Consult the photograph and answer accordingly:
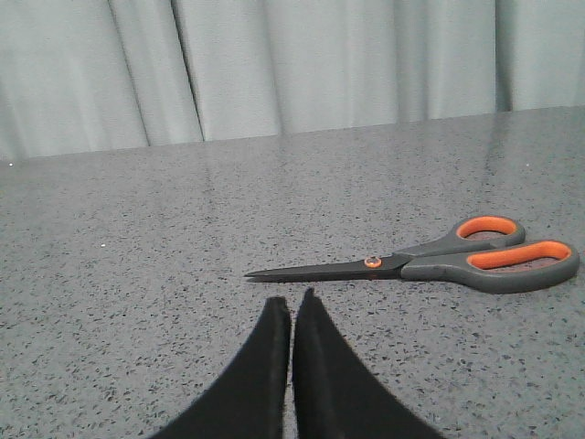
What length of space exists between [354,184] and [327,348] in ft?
1.137

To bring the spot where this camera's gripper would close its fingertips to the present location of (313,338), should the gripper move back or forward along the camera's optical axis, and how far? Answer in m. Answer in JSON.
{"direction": "back", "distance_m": 0.026}

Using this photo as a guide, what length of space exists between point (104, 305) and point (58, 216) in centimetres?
17.6

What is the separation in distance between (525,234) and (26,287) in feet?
1.105

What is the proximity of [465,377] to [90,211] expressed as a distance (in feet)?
1.145

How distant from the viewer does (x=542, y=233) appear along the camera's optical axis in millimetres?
318

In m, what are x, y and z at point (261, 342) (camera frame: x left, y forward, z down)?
(0.006, 0.088, 0.028)

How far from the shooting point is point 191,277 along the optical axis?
0.300 metres

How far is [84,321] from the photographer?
26.8cm

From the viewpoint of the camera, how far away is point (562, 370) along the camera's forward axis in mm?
204

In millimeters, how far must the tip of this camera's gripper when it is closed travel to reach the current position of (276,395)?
45

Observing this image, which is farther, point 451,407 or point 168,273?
point 168,273

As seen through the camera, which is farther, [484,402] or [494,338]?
[494,338]

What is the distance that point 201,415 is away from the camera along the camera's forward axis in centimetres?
6.5

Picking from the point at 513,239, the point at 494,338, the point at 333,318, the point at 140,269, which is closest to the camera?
the point at 494,338

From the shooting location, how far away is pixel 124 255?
1.102ft

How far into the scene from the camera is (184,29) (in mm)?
551

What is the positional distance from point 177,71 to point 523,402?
50.9 centimetres

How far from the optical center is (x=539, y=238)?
0.312m

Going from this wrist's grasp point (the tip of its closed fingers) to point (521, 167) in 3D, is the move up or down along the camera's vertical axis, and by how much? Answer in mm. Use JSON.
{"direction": "up", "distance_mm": 65}

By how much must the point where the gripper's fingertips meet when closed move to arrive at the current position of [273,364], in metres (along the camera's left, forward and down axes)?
(0.003, -0.035, -0.004)

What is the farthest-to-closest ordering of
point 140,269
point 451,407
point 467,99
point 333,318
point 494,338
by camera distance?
point 467,99 > point 140,269 > point 333,318 > point 494,338 > point 451,407

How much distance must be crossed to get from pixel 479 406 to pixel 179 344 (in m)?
0.148

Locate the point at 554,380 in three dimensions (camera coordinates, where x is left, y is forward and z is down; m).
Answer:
(-0.115, 0.200, 0.078)

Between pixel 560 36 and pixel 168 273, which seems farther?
pixel 560 36

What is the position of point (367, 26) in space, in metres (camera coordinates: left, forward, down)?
(-0.090, 0.549, -0.212)

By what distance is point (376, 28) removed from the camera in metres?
0.554
